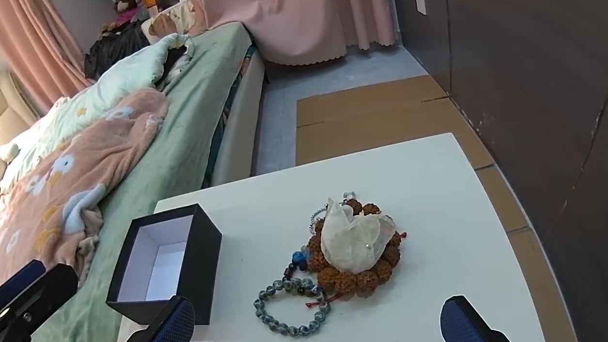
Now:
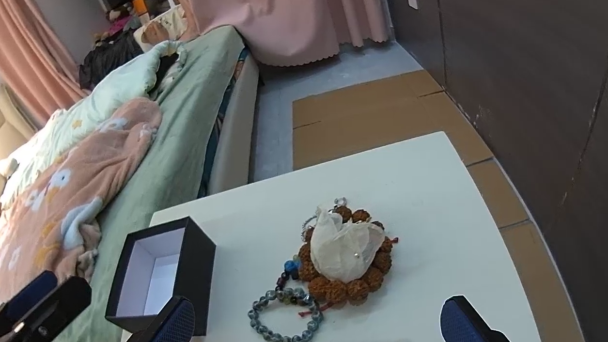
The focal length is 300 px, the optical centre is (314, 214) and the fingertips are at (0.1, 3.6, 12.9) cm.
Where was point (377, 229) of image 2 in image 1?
[388, 221]
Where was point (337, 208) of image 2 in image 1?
[347, 201]
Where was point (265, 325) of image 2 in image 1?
[271, 315]
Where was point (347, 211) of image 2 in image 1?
[357, 205]
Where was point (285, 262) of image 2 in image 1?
[293, 253]
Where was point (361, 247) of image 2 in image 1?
[373, 239]
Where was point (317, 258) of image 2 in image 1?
[328, 248]
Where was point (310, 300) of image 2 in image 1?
[318, 291]
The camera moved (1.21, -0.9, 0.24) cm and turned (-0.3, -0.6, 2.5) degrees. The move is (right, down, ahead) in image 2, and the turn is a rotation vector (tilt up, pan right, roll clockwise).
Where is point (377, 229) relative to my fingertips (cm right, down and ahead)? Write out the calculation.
In image 1: (388, 221)
Lens distortion: small
Without the rotation = (388, 221) rotated by (0.3, 0.6, -2.5) degrees = (392, 216)
Shift in x = 392 - 377 = 15 px
Pixels from centre = 392 - 314 = 78 px
Depth = (focal length * move right - pixels from centre * move ahead) / shift = (300 * 1.21 - 78 * 0.24) / 15 = (363 - 18.72) / 15 = 344.28 / 15 = 23.0 cm
Right of the camera = (x - centre x) * depth / focal length = (377 - 314) * 23.0 / 300 = 4.8 cm
Down from the camera = (y - centre y) * depth / focal length = (229 - 214) * 23.0 / 300 = 1.1 cm
From the fingertips = (right, down, depth) - fingertips = (4.8, 1.1, 23.0) - (0.1, 3.6, 12.9) = (4.7, -2.5, 10.1) cm
Between the fingers? no
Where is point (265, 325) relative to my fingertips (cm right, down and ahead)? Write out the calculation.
In image 1: (271, 315)
Lens distortion: too large to triangulate
Estimated depth ≈ 26.4 cm
Right of the camera ≈ -4.6 cm
Down from the camera ≈ 10.3 cm
From the fingertips = (right, down, depth) - fingertips = (-4.6, 10.3, 26.4) - (0.1, 3.6, 12.9) = (-4.7, 6.7, 13.5) cm
Between the fingers? no
